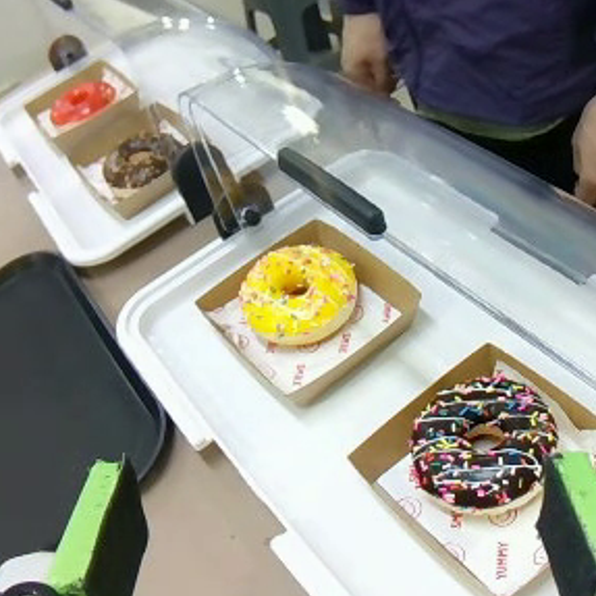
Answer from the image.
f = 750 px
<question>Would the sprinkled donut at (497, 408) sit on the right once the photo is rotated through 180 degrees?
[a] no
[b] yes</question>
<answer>a</answer>
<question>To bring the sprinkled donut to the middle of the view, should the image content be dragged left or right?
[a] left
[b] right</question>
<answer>a</answer>
